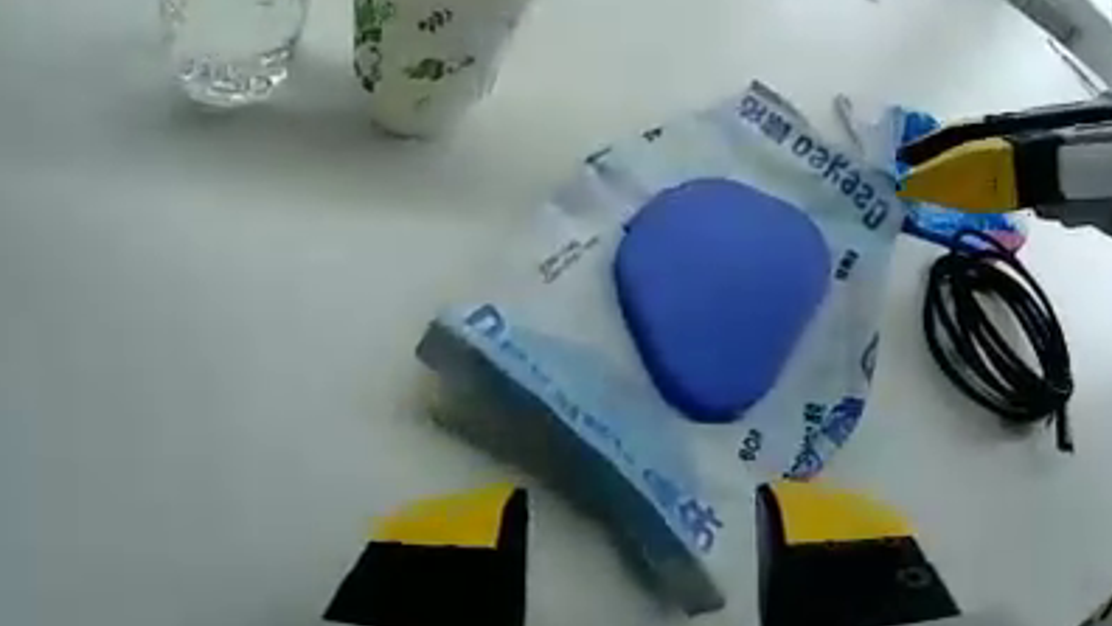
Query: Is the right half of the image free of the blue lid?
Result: No.
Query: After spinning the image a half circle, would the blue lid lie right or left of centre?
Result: Left.
